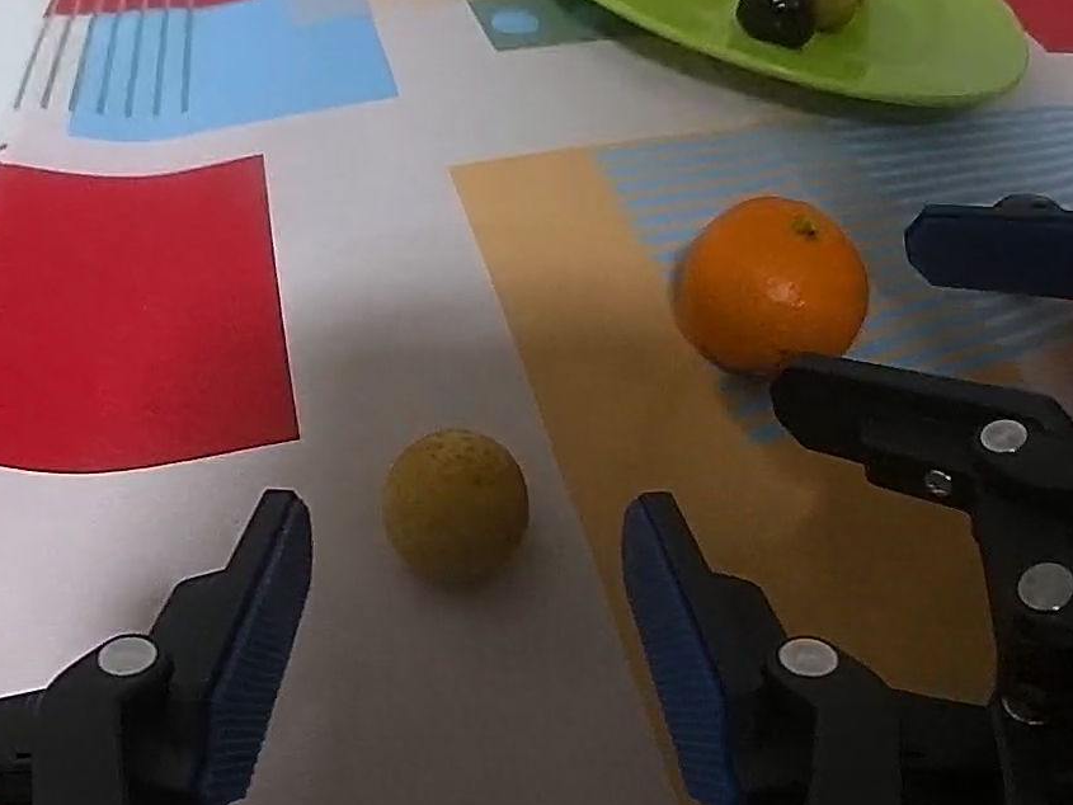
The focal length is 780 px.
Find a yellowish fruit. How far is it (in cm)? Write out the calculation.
Pixel: (457, 505)
Endpoints: (455, 429), (455, 585)
Apparent span = 585 - 429 = 156 px
Real span: about 2.7 cm
Distance from the camera = focal length * real span / apparent span = 780 * 2.7 / 156 = 13.5 cm
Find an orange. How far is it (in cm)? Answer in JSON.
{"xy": [775, 282], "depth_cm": 14.6}
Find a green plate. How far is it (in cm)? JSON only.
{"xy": [930, 42], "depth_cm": 25.8}
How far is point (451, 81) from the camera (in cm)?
23.8
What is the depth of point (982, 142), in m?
0.229
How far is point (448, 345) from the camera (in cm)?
17.2
